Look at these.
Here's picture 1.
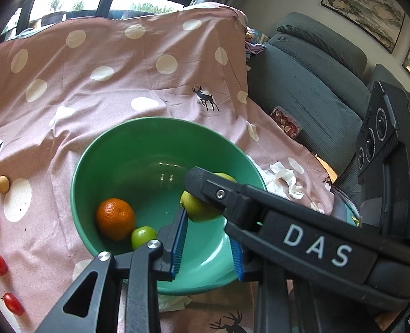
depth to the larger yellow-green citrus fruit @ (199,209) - 11.0 cm.
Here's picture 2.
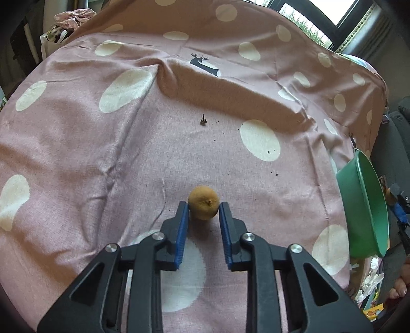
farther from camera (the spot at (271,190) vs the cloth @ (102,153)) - The spot at (271,190).
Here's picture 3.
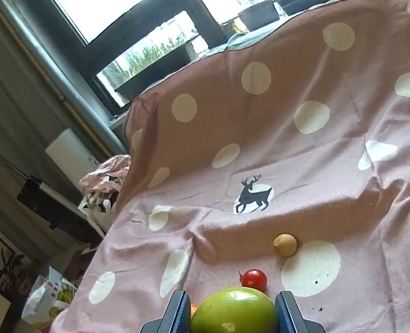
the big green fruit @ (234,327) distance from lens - 9.0 cm.
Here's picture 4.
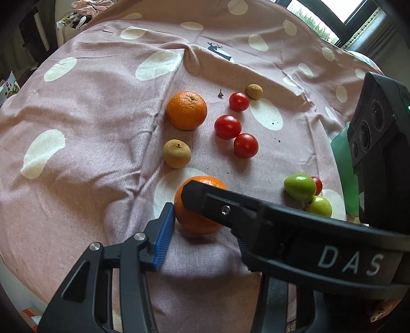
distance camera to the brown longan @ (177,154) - 12.9 cm.
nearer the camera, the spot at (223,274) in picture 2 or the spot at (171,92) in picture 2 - The spot at (223,274) in picture 2.
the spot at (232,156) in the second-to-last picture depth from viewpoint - 56.1 cm.
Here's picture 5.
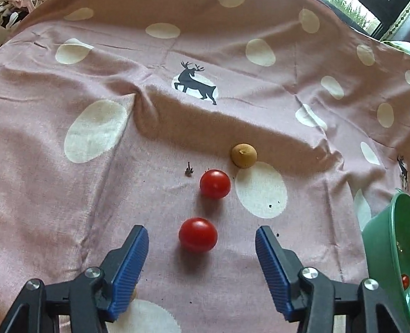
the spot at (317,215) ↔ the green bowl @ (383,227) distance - 8.6 cm.
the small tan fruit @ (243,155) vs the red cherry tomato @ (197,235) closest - The red cherry tomato.
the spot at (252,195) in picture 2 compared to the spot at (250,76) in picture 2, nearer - The spot at (252,195) in picture 2.
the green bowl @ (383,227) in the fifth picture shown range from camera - 18.0 cm.
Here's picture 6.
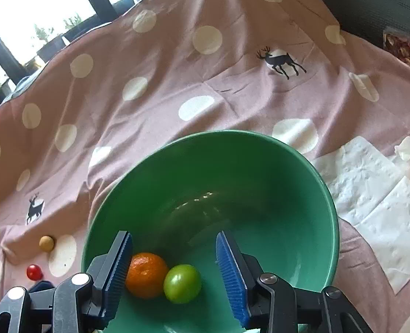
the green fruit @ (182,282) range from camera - 17.2 cm.
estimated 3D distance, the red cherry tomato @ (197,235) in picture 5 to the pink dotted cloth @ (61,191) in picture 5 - 11.1 cm.
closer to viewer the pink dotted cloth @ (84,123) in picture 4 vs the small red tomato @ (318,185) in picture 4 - The pink dotted cloth.
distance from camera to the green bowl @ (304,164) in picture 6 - 15.2 cm.
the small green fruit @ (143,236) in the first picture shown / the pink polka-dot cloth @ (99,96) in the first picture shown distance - 34.0 cm.
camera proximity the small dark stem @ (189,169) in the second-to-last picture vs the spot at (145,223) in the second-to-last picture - The spot at (145,223) in the second-to-last picture.
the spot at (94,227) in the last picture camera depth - 18.6 cm.
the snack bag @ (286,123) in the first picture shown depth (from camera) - 51.3 cm.
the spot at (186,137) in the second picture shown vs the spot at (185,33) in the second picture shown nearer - The spot at (186,137) in the second picture shown.
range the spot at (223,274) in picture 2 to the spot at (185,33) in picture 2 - 49.5 cm.
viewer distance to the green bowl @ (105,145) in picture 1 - 16.2 cm.
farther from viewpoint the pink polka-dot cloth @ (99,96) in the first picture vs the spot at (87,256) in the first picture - The pink polka-dot cloth @ (99,96) in the first picture.
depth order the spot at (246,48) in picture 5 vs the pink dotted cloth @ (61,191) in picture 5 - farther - The spot at (246,48) in picture 5.
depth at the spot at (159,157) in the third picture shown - 71.4 cm.
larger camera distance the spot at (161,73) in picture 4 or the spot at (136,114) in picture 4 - The spot at (161,73) in picture 4.
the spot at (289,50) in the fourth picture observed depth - 35.2 cm.
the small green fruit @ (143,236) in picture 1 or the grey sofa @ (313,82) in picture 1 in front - The small green fruit.
